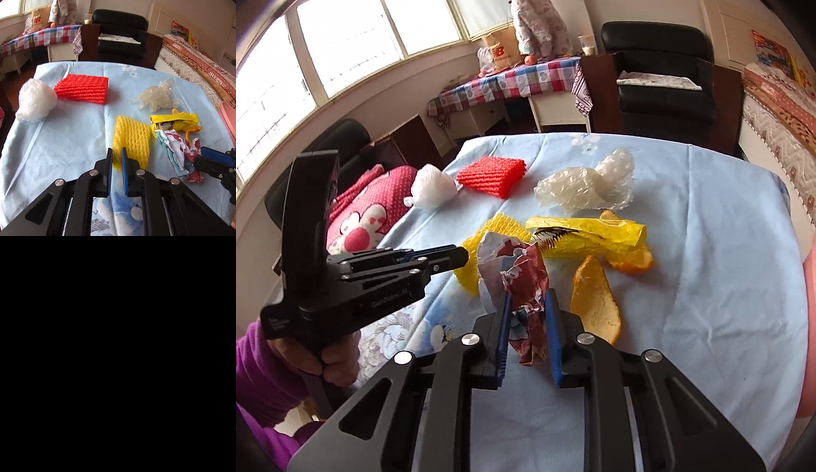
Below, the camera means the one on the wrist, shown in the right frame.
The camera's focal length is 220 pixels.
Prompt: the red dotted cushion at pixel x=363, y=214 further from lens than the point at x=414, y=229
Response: Yep

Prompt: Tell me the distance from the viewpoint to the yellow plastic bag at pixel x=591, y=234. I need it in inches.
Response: 6.2 inches

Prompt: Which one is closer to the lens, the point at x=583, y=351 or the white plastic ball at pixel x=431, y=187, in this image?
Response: The point at x=583, y=351

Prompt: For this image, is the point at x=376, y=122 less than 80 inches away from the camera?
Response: Yep

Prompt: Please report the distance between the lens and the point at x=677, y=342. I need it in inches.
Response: 4.5 inches

